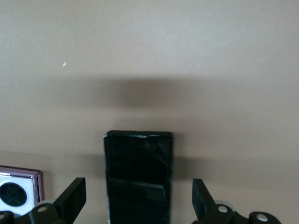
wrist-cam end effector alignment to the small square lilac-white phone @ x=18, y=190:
left 5.4 inches and down 1.0 inches
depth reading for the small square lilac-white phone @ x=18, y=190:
7.9 inches
